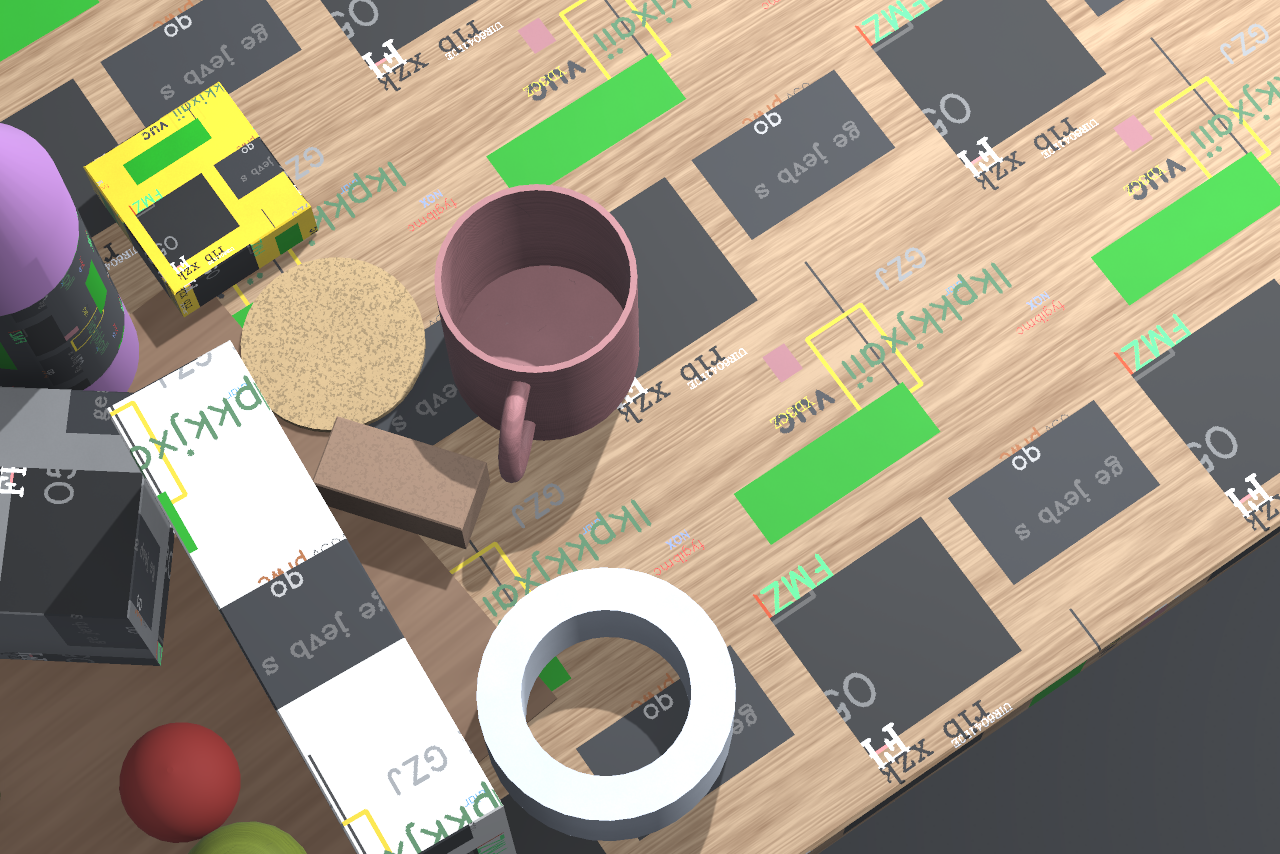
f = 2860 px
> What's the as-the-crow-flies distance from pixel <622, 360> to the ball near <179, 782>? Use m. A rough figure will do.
Roughly 0.3 m in a straight line.
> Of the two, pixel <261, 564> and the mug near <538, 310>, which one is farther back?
The mug near <538, 310>, I'd say.
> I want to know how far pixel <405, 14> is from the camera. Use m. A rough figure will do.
Roughly 1.4 m.
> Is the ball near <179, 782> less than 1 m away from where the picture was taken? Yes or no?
No
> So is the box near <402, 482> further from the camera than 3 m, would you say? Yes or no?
No
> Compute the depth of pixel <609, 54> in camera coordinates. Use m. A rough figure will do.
1.4 m or so.
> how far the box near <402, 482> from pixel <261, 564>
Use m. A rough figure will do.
My estimate is 0.2 m.
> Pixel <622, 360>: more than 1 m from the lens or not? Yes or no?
Yes
